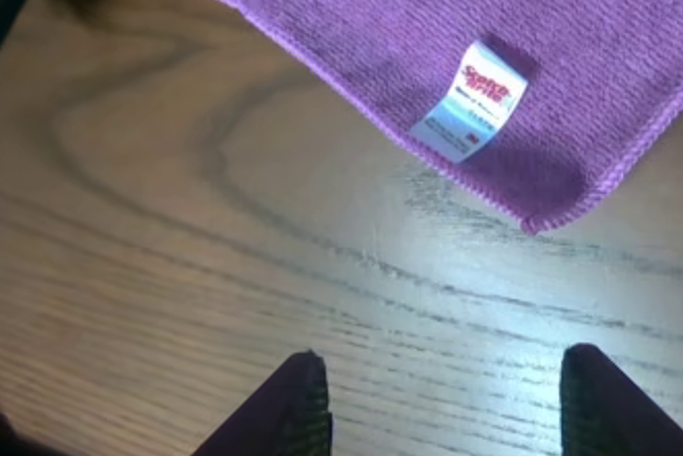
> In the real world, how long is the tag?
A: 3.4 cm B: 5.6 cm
A
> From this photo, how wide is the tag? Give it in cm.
2.0 cm
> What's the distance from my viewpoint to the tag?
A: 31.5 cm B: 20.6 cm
B
